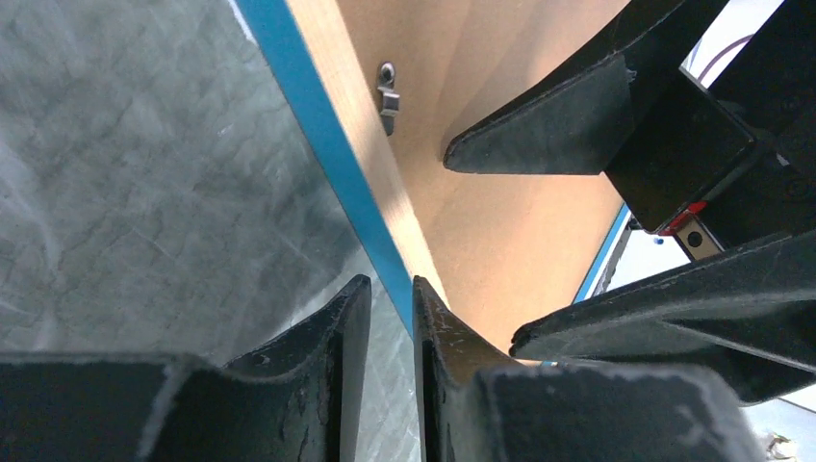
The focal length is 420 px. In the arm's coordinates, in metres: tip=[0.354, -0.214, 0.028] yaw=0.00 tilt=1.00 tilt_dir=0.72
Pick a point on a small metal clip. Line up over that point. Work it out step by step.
Small metal clip: pixel (389, 108)
Where the gripper would land: (390, 282)
Error right in the image ≈ 0.002 m
Error up in the image ≈ 0.060 m
Image right, in the arm's axes = (cos(yaw), sin(yaw)) = (cos(0.00), sin(0.00)) = (1.000, 0.000)
Image up, in the arm's axes = (-sin(yaw), cos(yaw)) = (0.000, 1.000)
Move = error right * image right + error up * image up = 0.002 * (1.000, 0.000) + 0.060 * (0.000, 1.000) = (0.002, 0.060) m
New position = tip + move = (0.354, -0.214) + (0.002, 0.060) = (0.356, -0.154) m
Length of the move = sqrt(0.002^2 + 0.060^2) = 0.060 m
Lined up to begin with (within 0.02 m)? 0.060 >= 0.02, so no
